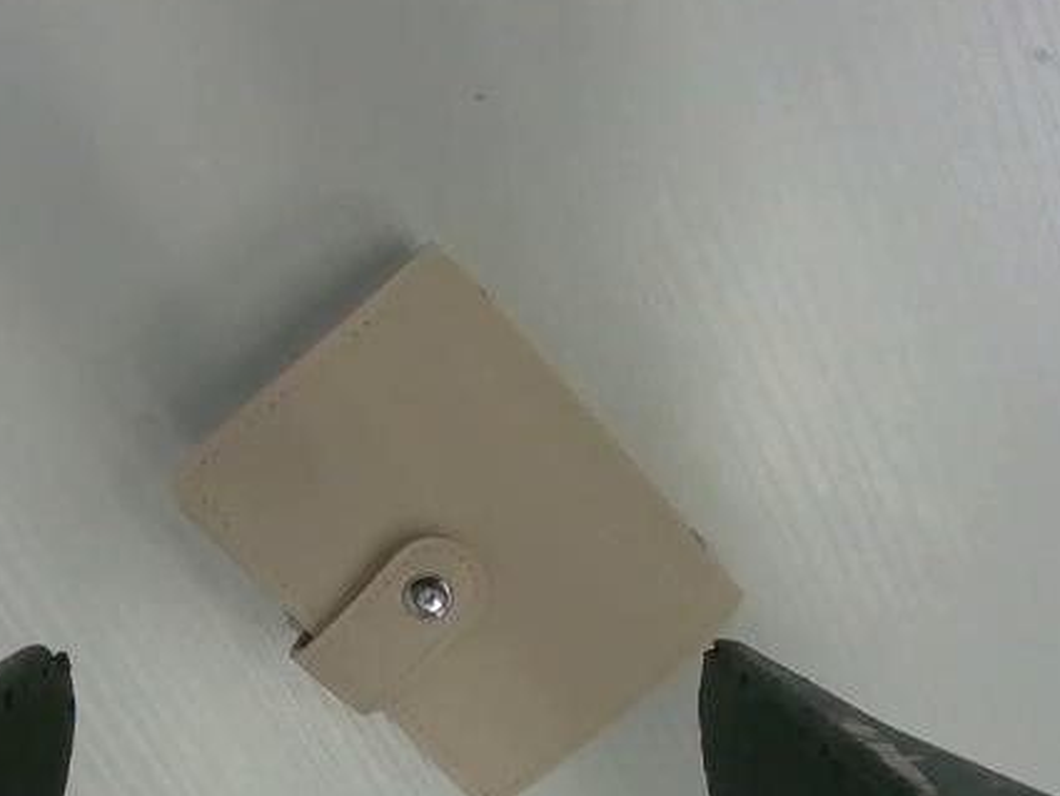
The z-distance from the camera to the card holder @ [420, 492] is 22 cm.
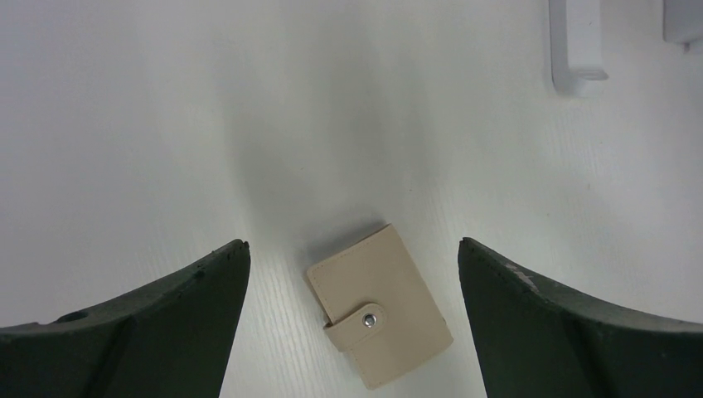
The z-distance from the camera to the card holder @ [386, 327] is 26 cm.
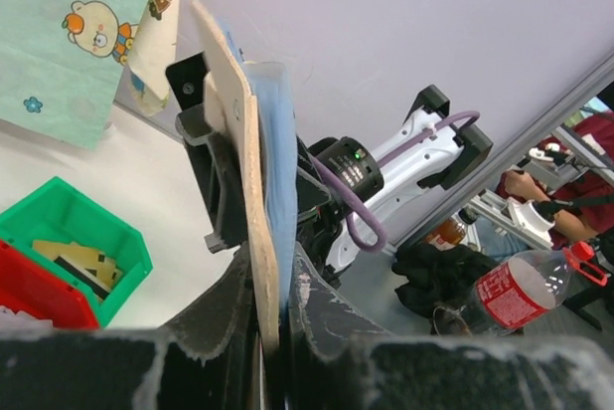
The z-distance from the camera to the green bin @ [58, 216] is 61 cm.
